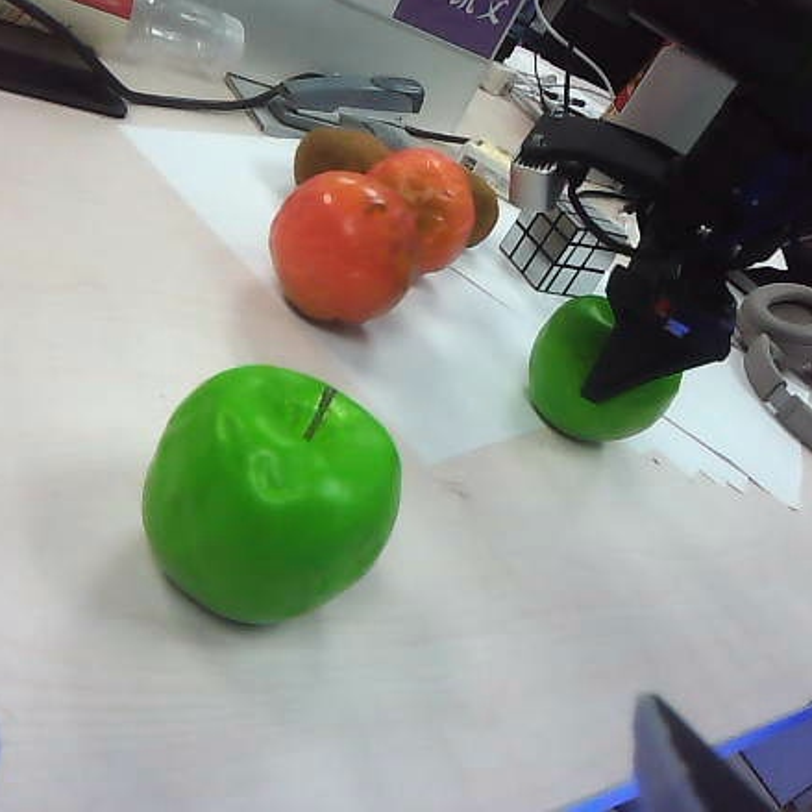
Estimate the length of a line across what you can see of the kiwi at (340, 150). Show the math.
Real span ~ 5.8 cm
Endpoints: (295, 158), (382, 143)
Apparent span = sqrt((382 - 295)**2 + (158 - 143)**2) = 88 px
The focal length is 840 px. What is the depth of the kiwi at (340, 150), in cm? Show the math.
Distance = focal length * real span / apparent span = 840 * 5.8 / 88 = 55.4 cm
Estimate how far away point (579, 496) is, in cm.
43.0
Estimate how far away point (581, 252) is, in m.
0.62
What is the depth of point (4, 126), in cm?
44.9
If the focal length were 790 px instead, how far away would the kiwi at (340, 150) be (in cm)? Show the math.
Distance = focal length * real span / apparent span = 790 * 5.8 / 88 = 52.1 cm
